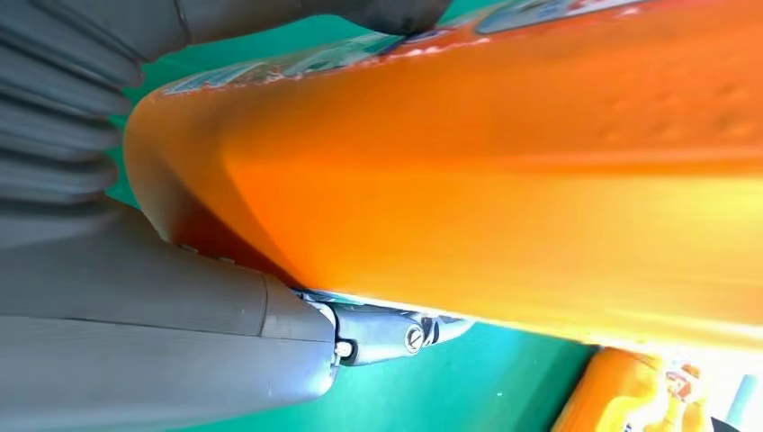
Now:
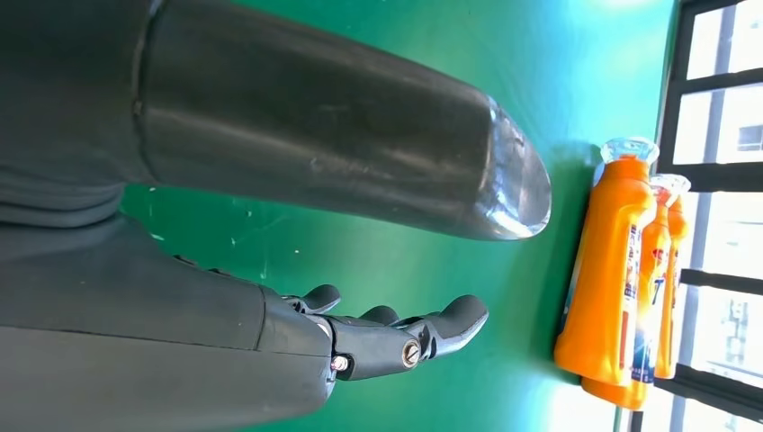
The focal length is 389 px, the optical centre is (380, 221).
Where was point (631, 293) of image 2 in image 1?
out of view
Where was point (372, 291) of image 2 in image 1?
out of view
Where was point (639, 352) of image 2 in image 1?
out of view
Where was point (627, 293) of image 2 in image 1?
out of view
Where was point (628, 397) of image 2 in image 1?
out of view
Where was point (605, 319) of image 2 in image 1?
out of view
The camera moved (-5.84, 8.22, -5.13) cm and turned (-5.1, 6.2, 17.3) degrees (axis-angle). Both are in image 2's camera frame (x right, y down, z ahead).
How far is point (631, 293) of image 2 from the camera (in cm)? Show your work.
In image 1: out of view, so can't triangulate
Depth: about 42.1 cm
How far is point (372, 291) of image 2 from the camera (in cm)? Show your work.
In image 1: out of view, so can't triangulate
Depth: about 26.9 cm
